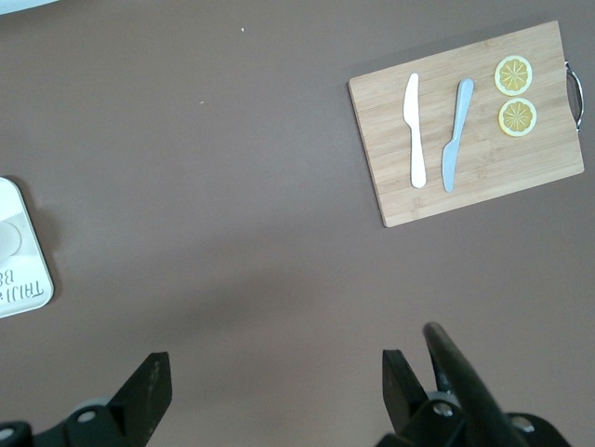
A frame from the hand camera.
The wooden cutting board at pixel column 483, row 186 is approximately 323 mm in width.
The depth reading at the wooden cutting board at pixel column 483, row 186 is 566 mm.
